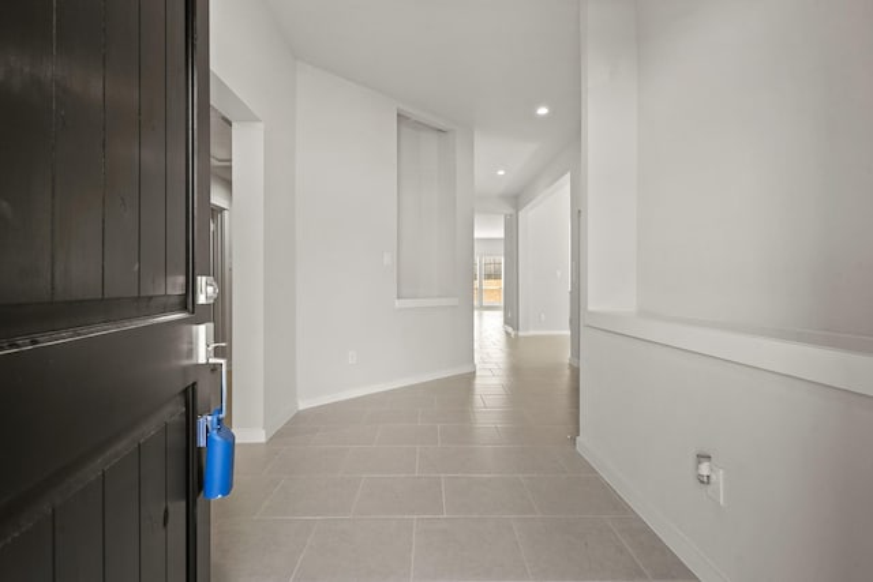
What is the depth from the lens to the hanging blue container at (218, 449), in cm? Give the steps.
Edge pixels: (216, 410), (210, 499)
Actual size parallel to the image plane ~ 20.4 cm
Apparent size = sqrt((216 - 210)**2 + (499 - 410)**2) = 89 px
Focal length ~ 440 px
Distance = focal length * actual size / apparent size = 440 * 20.4 / 89 = 100.9 cm
